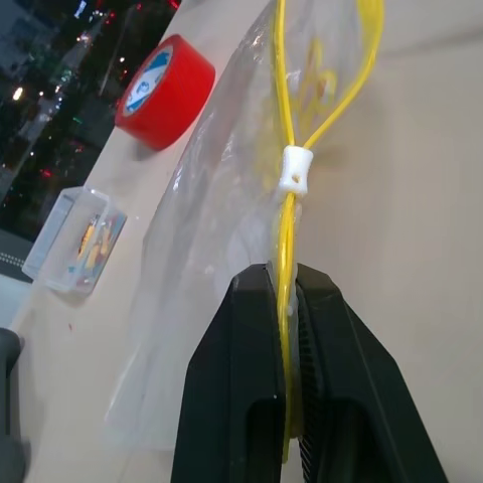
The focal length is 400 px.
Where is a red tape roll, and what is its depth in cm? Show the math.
Pixel: (164, 98)
Edge pixels: (137, 138), (195, 51)
Size in the image = sqrt((195 - 137)^2 + (138 - 51)^2) = 105 px
Physical size ≈ 10.0 cm
Distance = focal length * physical size / size in the image = 400 * 10.0 / 105 = 38.1 cm
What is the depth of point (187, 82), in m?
0.365
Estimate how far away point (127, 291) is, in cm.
32.0
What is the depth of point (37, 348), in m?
0.412
